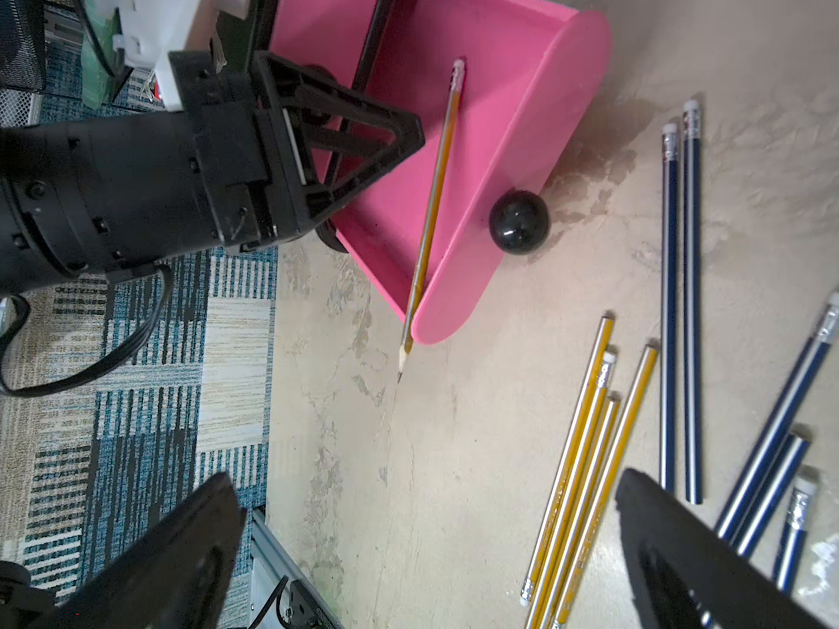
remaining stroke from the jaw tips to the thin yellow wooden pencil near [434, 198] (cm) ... 18.5
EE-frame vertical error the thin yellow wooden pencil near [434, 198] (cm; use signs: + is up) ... 1.4
